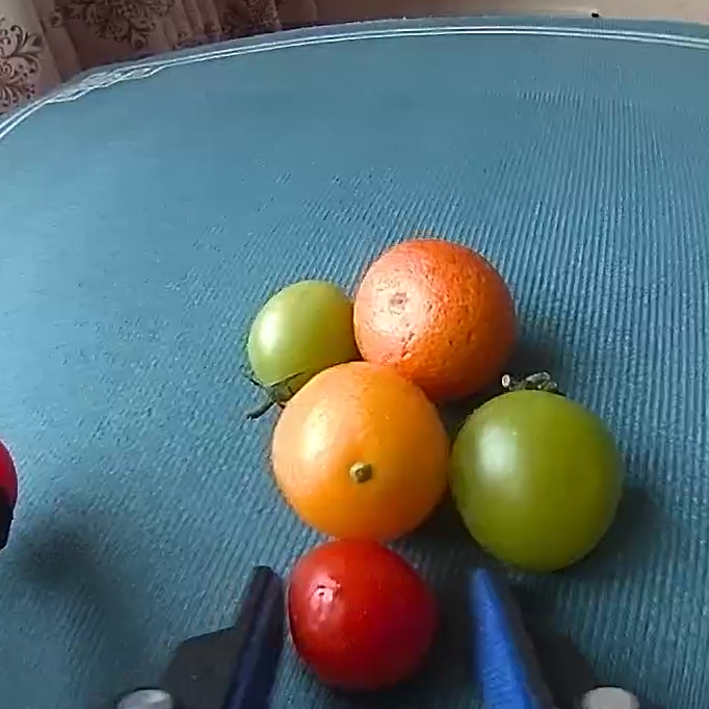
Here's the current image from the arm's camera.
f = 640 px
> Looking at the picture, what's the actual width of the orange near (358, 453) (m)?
Approximately 0.034 meters.
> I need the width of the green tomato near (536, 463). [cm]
Approximately 3.3 centimeters.
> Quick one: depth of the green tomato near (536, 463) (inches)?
Approximately 4.3 inches.
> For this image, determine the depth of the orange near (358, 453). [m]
Approximately 0.112 meters.
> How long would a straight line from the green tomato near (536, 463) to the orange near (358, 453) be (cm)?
Approximately 3.1 centimeters.
